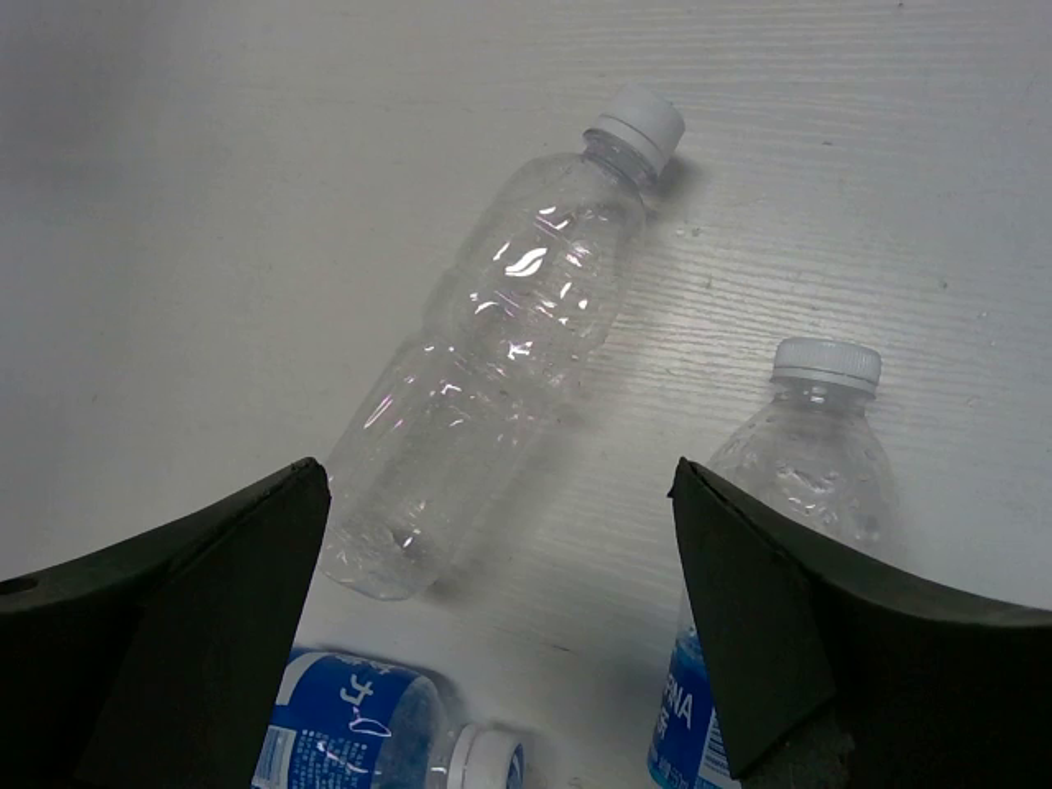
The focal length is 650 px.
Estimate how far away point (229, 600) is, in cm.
10.2
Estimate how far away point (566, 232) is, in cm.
23.2
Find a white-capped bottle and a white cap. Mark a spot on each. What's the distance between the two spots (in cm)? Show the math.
White-capped bottle: at (531, 296), depth ≈ 23.8 cm
White cap: at (641, 119), depth ≈ 22.8 cm
Gap in the image plane ≈ 7.3 cm
Depth gap = 23.8 - 22.8 = 1.0 cm
Distance = √(gap in the image plane² + depth gap²) = √(7.3² + 1.0²) = 7.4 cm
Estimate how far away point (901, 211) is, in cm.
23.4
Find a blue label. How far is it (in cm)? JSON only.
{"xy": [337, 699], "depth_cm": 24.2}
